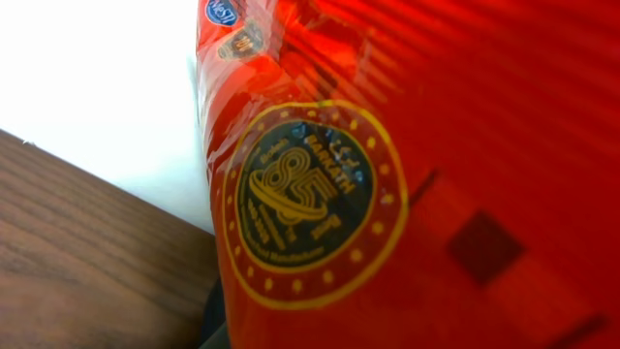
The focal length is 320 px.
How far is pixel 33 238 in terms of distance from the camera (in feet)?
0.54

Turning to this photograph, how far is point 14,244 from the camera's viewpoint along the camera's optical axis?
15.8 cm

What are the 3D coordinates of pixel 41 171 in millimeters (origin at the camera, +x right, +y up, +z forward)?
(-163, 1, 190)

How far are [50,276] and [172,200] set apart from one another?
7.9 centimetres

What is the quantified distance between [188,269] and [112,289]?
4.3 centimetres

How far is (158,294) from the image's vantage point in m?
0.18

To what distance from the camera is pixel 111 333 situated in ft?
0.51

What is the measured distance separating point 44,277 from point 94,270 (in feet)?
0.07

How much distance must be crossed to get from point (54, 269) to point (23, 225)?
1.23 inches

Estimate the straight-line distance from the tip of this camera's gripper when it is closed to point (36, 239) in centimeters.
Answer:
15.9

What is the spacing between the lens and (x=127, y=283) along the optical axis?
0.17m

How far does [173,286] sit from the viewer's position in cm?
18.8

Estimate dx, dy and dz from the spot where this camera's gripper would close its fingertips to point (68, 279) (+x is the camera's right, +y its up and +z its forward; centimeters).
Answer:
(-12.3, -2.0, 6.6)

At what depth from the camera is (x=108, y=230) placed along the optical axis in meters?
0.19

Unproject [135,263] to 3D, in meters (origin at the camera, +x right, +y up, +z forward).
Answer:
(-0.102, -0.053, 0.185)

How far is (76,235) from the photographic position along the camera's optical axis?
0.18m

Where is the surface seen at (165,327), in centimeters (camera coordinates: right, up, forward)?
(-7.8, -8.4, 17.0)

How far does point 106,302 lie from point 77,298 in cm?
1.3

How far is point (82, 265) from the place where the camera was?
169 millimetres

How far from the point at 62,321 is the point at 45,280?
23mm
